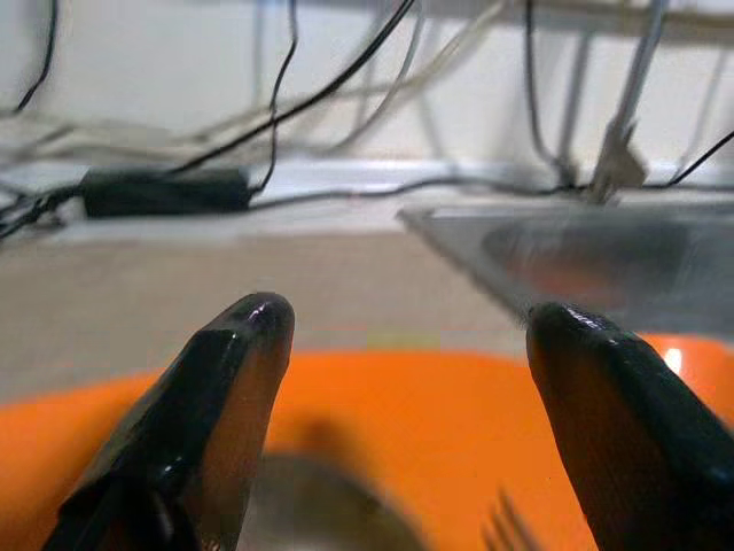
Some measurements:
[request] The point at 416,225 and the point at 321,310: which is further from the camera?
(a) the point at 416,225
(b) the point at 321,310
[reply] (a) the point at 416,225
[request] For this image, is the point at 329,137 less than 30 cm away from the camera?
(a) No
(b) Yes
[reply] (a) No
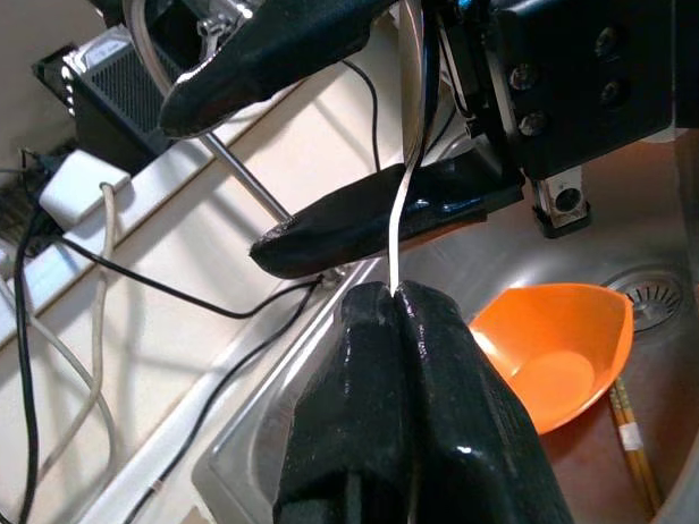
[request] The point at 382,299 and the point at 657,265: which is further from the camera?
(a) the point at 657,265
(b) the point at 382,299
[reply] (a) the point at 657,265
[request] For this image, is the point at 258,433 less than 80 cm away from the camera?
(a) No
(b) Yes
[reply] (b) Yes
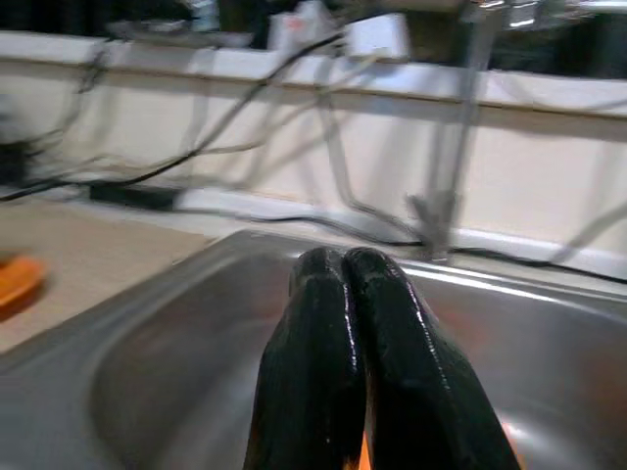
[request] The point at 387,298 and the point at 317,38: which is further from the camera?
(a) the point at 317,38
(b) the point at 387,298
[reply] (a) the point at 317,38
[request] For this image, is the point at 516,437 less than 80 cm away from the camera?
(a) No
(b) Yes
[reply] (b) Yes
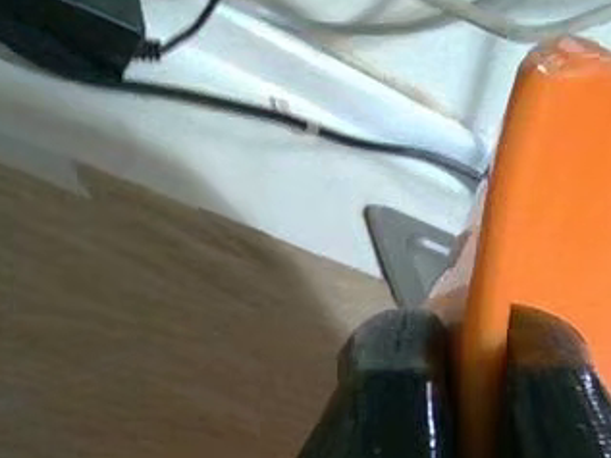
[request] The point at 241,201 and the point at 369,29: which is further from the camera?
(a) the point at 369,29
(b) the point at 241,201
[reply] (a) the point at 369,29
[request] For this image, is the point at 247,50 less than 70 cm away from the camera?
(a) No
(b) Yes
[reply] (b) Yes
